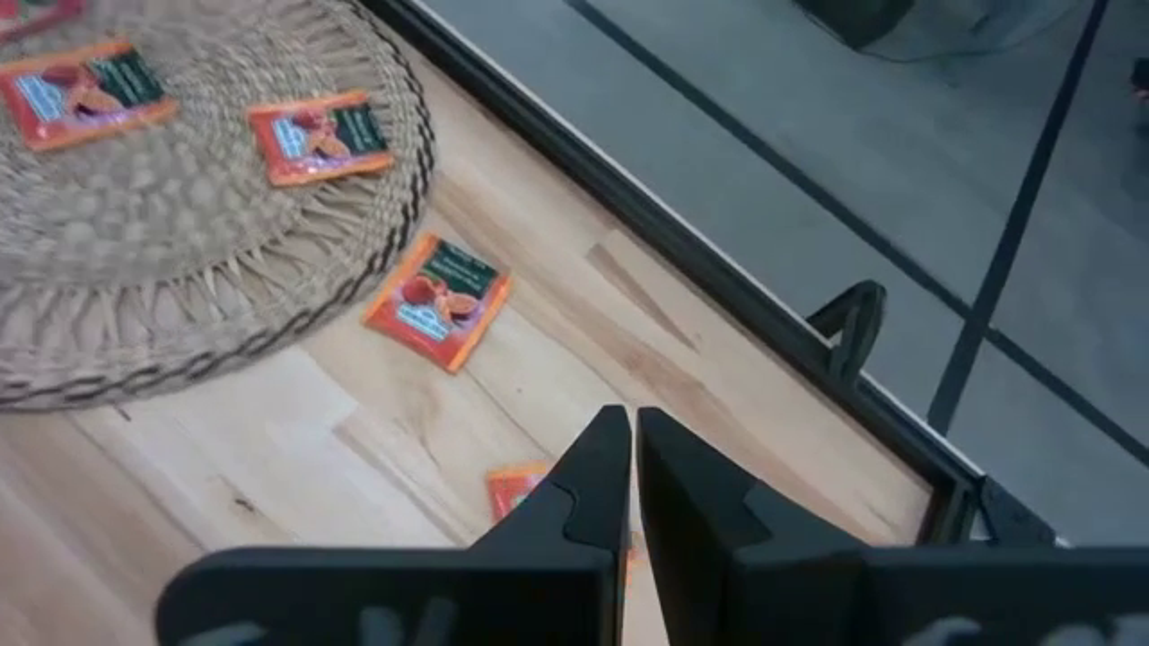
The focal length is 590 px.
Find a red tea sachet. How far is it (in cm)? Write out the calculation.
Position in the image: (444, 293)
Edge pixels: (391, 275), (486, 328)
Size in pixels = sqrt((486 - 391)^2 + (328 - 275)^2) = 109 px
Actual size: about 6.7 cm
Distance from the camera = focal length * actual size / size in pixels = 590 * 6.7 / 109 = 36.3 cm
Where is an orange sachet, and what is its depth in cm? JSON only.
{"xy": [85, 92], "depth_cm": 34.2}
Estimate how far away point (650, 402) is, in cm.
38.1
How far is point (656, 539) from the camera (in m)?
0.089
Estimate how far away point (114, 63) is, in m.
0.357
